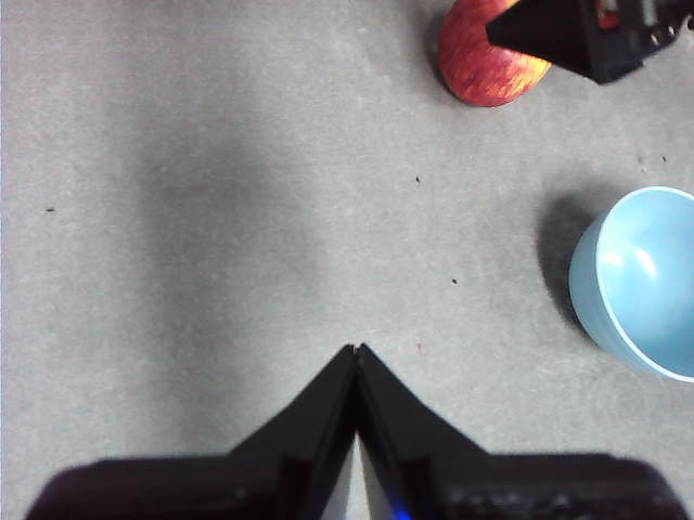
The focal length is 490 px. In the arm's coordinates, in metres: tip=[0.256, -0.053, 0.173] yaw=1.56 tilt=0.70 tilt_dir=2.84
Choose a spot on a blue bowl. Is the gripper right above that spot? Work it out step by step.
Blue bowl: pixel (632, 262)
Going straight down, the gripper lands at: (287, 400)
Gap right in the picture ~ 0.245 m
Gap up in the picture ~ 0.099 m
Picture right, in the arm's axes = (cos(yaw), sin(yaw)) = (cos(1.56), sin(1.56)) = (0.011, 1.000)
Picture up, in the arm's axes = (-sin(yaw), cos(yaw)) = (-1.000, 0.011)
Move = gap right * picture right + gap up * picture up = 0.245 * (0.011, 1.000) + 0.099 * (-1.000, 0.011) = (-0.096, 0.246) m
New position = tip + move = (0.256, -0.053) + (-0.096, 0.246) = (0.160, 0.193) m
Distance to move = sqrt((-0.096)**2 + 0.246**2) = 0.264 m
Lined up (within 0.02 m)? 0.264 >= 0.02, so no
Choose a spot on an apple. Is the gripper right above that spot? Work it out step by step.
Apple: pixel (488, 75)
Going straight down, the gripper lands at: (287, 400)
Gap right in the picture ~ 0.113 m
Gap up in the picture ~ 0.198 m
Picture right, in the arm's axes = (cos(yaw), sin(yaw)) = (cos(1.56), sin(1.56)) = (0.011, 1.000)
Picture up, in the arm's axes = (-sin(yaw), cos(yaw)) = (-1.000, 0.011)
Move = gap right * picture right + gap up * picture up = 0.113 * (0.011, 1.000) + 0.198 * (-1.000, 0.011) = (-0.197, 0.115) m
New position = tip + move = (0.256, -0.053) + (-0.197, 0.115) = (0.059, 0.062) m
Distance to move = sqrt((-0.197)**2 + 0.115**2) = 0.228 m
Lined up (within 0.02 m)? 0.228 >= 0.02, so no
